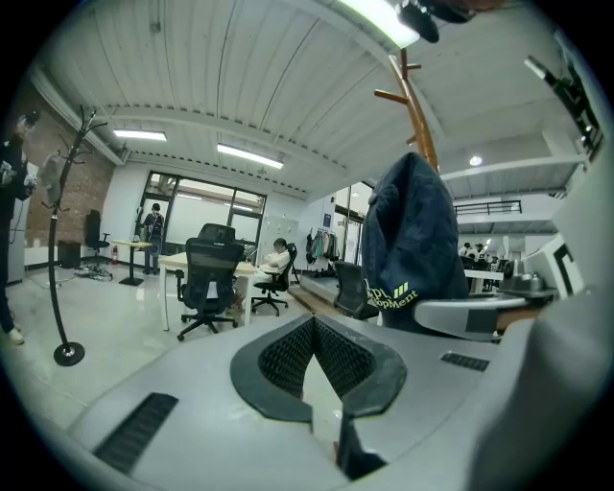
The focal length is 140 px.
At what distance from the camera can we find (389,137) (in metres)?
1.770

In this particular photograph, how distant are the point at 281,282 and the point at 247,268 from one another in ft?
2.689

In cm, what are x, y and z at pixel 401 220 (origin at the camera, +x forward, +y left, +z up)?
(15.5, -10.9, 2.8)

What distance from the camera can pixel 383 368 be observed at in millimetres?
44

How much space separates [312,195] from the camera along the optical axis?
4.159m

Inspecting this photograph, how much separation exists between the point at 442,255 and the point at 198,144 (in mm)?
3875

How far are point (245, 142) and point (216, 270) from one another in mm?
2468

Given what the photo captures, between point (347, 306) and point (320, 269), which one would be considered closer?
point (347, 306)

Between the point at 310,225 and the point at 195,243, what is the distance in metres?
3.493

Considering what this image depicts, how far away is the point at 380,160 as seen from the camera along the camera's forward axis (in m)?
2.374

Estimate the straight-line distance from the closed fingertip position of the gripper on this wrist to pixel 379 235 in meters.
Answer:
0.104

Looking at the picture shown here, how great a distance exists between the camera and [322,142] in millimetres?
2191

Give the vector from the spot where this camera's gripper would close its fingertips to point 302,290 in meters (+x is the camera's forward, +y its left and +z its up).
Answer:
(3.246, 0.178, -1.064)

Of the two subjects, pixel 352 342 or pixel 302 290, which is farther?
pixel 302 290

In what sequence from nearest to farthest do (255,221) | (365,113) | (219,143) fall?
(365,113)
(219,143)
(255,221)

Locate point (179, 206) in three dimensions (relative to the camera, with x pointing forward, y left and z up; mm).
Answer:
(2970, 3389, 962)

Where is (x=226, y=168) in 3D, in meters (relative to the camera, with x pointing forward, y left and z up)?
(3.263, 2.185, 1.986)

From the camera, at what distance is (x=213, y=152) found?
258.3 cm

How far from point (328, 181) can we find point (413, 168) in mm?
3706

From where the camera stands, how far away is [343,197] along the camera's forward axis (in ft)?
16.054

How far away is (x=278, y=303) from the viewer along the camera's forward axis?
2.517 metres

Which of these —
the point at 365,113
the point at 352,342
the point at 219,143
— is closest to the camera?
the point at 352,342

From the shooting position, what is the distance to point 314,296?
9.548 feet

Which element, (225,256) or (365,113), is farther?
(365,113)

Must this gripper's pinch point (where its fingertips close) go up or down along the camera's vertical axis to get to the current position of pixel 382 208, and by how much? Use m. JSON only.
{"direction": "up", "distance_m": 0.094}

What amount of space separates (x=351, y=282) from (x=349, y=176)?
238.8cm

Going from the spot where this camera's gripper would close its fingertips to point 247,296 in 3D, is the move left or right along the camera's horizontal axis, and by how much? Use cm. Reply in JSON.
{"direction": "left", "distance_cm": 68.7}
